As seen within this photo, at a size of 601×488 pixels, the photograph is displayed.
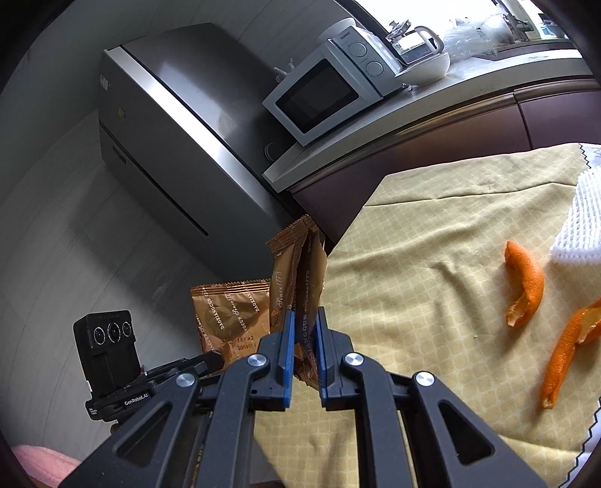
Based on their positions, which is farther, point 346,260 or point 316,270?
point 346,260

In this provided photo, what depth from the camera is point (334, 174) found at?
2.008 feet

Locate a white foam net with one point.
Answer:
(579, 225)

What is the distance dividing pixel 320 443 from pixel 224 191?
77.3cm

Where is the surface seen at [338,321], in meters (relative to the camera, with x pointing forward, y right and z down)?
(0.245, 0.039, 0.066)

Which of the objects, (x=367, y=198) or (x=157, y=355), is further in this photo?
(x=157, y=355)

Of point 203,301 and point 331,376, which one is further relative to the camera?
point 203,301

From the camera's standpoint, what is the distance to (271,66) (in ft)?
2.75

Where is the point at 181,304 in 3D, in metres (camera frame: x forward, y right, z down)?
(1.383, -0.809, 0.292)

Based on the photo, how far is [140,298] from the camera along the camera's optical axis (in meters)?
1.20

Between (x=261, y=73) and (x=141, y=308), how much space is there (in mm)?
1509

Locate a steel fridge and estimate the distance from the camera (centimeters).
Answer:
[180,124], 57.4 centimeters

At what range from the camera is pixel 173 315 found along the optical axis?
1.34m

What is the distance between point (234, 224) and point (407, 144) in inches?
27.26

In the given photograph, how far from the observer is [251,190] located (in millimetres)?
723

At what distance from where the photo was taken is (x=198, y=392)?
0.06 meters

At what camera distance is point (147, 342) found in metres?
1.18

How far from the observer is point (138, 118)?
23.36 inches

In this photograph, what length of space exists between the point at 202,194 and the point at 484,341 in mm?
936
